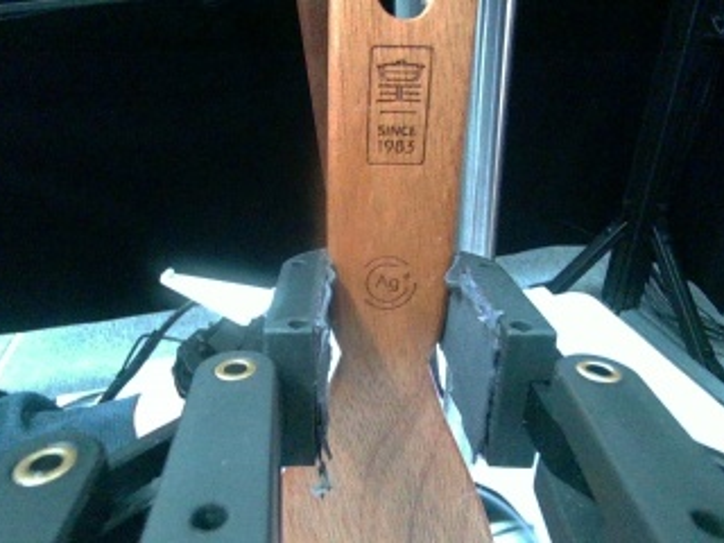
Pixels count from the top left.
The z-distance from the camera to the wooden spatula near (399,227) is nine centimetres.
Relative to the camera, the spot at (1,87) sits at a depth of ninety-nine centimetres.
Comparing the spot at (374,114) and the spot at (48,220), the smaller distance from the camera belongs to the spot at (374,114).
The depth of the spot at (191,252) exceeds that of the spot at (202,98) by twenty-one centimetres.
The spot at (48,109) sits one hundred three centimetres from the camera.
